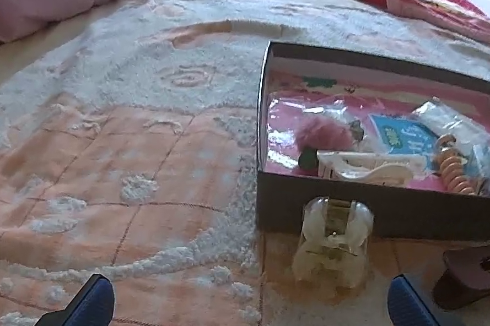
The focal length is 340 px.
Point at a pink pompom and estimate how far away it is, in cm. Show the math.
Position in the image: (318, 132)
Edge pixels: (295, 132), (350, 131)
Apparent span = √((350 - 295)² + (132 - 131)²) = 55 px
Actual span ≈ 3.6 cm
Distance from the camera = focal length × actual span / apparent span = 340 × 3.6 / 55 = 22.3 cm
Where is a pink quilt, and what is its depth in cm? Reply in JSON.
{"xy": [409, 0], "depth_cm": 65.7}
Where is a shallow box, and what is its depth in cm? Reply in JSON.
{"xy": [403, 211], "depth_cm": 16.8}
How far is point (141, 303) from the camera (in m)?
0.142
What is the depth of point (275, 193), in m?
0.170
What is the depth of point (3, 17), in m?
0.407
